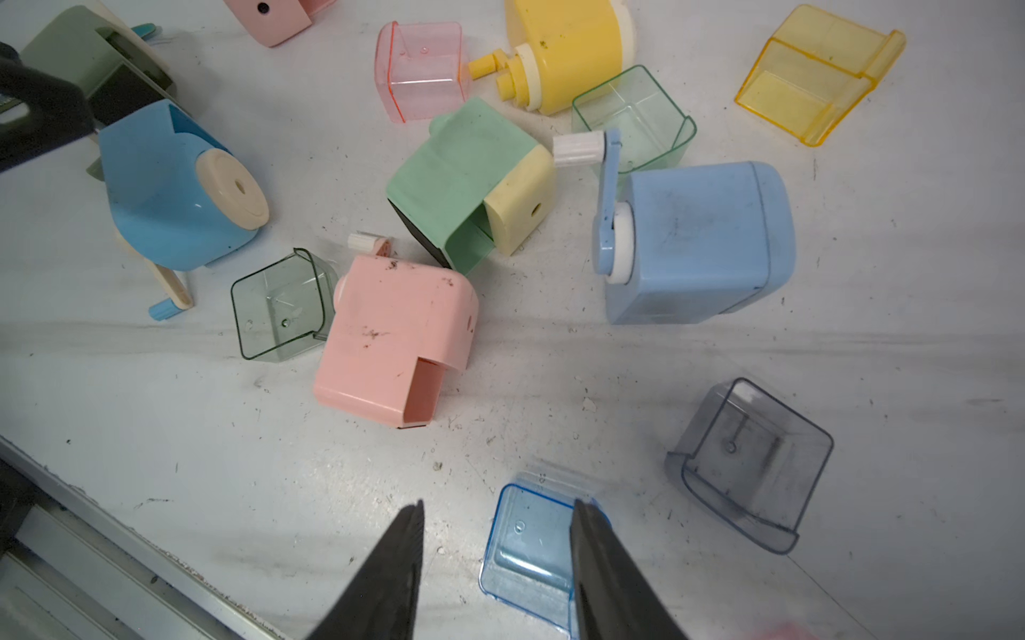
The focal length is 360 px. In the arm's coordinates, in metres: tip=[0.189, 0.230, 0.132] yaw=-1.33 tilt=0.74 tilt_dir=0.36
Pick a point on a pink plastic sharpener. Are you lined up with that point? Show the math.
Pink plastic sharpener: pixel (389, 333)
Spot straight below the gripper: (522, 470)
Error right in the picture ~ -0.062 m
Error up in the picture ~ 0.064 m
Picture right, in the arm's axes = (cos(yaw), sin(yaw)) = (cos(-1.33), sin(-1.33)) = (0.238, -0.971)
Picture up, in the arm's axes = (-sin(yaw), cos(yaw)) = (0.971, 0.238)
Move = error right * picture right + error up * picture up = -0.062 * (0.238, -0.971) + 0.064 * (0.971, 0.238) = (0.047, 0.075) m
Target = tip + move = (0.189, 0.230) + (0.047, 0.075) = (0.236, 0.305) m
Length of the move = sqrt(0.047**2 + 0.075**2) = 0.089 m
Lined up (within 0.02 m)? 0.089 >= 0.02, so no
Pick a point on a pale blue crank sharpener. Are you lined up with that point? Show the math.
Pale blue crank sharpener: pixel (699, 238)
Spot straight below the gripper: (522, 470)
Error right in the picture ~ 0.077 m
Error up in the picture ~ 0.091 m
Picture right, in the arm's axes = (cos(yaw), sin(yaw)) = (cos(-1.33), sin(-1.33)) = (0.238, -0.971)
Picture up, in the arm's axes = (-sin(yaw), cos(yaw)) = (0.971, 0.238)
Move = error right * picture right + error up * picture up = 0.077 * (0.238, -0.971) + 0.091 * (0.971, 0.238) = (0.107, -0.053) m
Target = tip + move = (0.189, 0.230) + (0.107, -0.053) = (0.296, 0.177) m
Length of the move = sqrt(0.107**2 + (-0.053)**2) = 0.119 m
Lined up (within 0.02 m)? 0.119 >= 0.02, so no
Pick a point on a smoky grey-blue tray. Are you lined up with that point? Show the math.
Smoky grey-blue tray: pixel (749, 465)
Spot straight below the gripper: (522, 470)
Error right in the picture ~ 0.123 m
Error up in the picture ~ 0.004 m
Picture right, in the arm's axes = (cos(yaw), sin(yaw)) = (cos(-1.33), sin(-1.33)) = (0.238, -0.971)
Picture up, in the arm's axes = (-sin(yaw), cos(yaw)) = (0.971, 0.238)
Move = error right * picture right + error up * picture up = 0.123 * (0.238, -0.971) + 0.004 * (0.971, 0.238) = (0.033, -0.118) m
Target = tip + move = (0.189, 0.230) + (0.033, -0.118) = (0.222, 0.112) m
Length of the move = sqrt(0.033**2 + (-0.118)**2) = 0.123 m
Lined up (within 0.02 m)? 0.123 >= 0.02, so no
